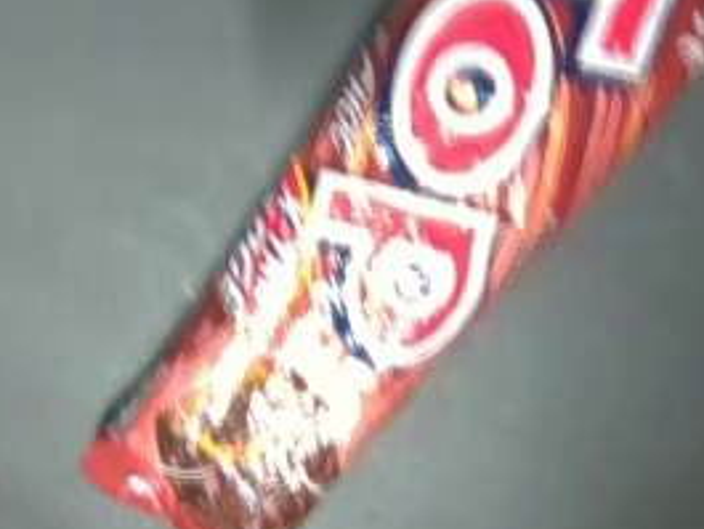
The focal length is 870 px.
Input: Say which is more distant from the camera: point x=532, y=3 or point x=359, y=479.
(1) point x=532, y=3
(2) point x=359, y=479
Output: 2
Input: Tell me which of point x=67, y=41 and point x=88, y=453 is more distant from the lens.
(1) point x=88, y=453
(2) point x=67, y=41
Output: 1
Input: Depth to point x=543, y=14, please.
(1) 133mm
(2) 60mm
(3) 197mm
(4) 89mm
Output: 1
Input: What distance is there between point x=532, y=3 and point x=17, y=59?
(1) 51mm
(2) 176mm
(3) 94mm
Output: 3
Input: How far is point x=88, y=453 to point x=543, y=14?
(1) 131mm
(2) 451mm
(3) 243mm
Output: 1
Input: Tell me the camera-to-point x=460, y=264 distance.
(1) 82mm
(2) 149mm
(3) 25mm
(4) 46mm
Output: 2
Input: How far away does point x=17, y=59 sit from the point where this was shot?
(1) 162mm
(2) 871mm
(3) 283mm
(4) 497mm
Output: 1
